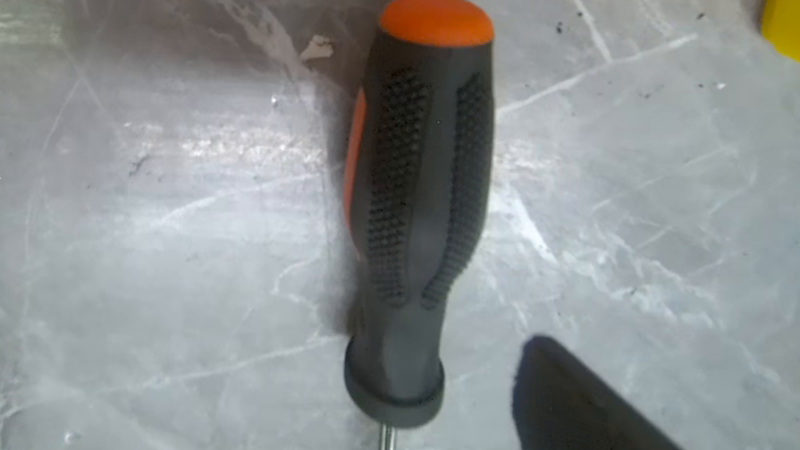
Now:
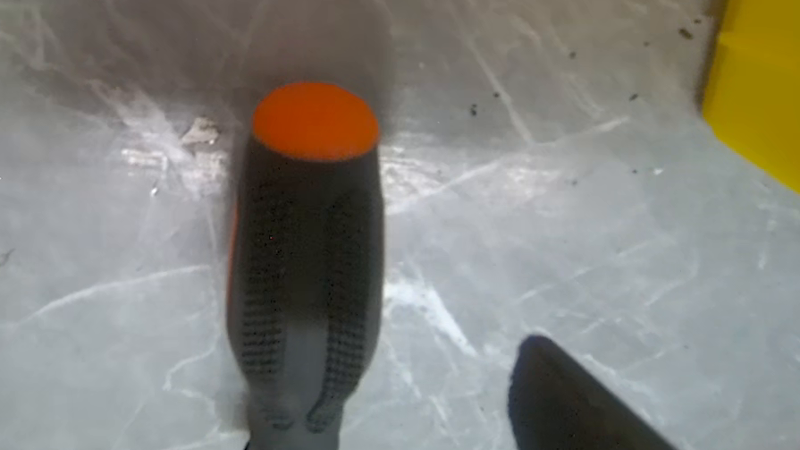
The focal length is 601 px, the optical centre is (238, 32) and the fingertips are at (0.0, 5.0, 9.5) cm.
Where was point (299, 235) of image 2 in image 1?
[429, 116]
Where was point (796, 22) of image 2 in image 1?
out of view
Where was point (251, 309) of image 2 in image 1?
[379, 187]
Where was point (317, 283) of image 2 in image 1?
[443, 159]
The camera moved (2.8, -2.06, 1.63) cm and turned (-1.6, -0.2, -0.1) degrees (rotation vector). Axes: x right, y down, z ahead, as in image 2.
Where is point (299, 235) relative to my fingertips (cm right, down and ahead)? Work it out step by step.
In image 1: (429, 116)
Lens distortion: small
Without the rotation = (429, 116) rotated by (1.6, 0.2, 0.1) degrees = (431, 99)
Shift in y = 99 − 235 = -136 px
Pixels from centre = 99 − 32 = 67 px
Depth = (focal length × move down − pixels from centre × move ahead) ÷ shift = (601 × (-2.06) − 67 × 1.63) ÷ (-136) = (-1238.06 − 109.21) ÷ (-136) = -1347.27 ÷ (-136) = 9.9 cm
Right of the camera ≈ 1.0 cm
Down from the camera ≈ 3.1 cm
From the fingertips = (right, down, depth) − fingertips = (1.0, 3.1, 9.9) − (0.0, 5.0, 9.5) = (1.0, -1.9, 0.4) cm
Between the fingers? maybe
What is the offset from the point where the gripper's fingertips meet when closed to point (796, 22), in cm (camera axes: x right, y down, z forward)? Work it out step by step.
In image 1: out of view, so can't triangulate
Depth by eye ≈ 10.5 cm
Right of the camera = (x − centre x) × depth ÷ focal length = (796 − 238) × 10.5 ÷ 601 = 9.7 cm
Down from the camera = (y − centre y) × depth ÷ focal length = (22 − 32) × 10.5 ÷ 601 = -0.2 cm
From the fingertips = (right, down, depth) − fingertips = (9.7, -0.2, 10.5) − (0.0, 5.0, 9.5) = (9.7, -5.2, 1.0) cm
Between the fingers? no
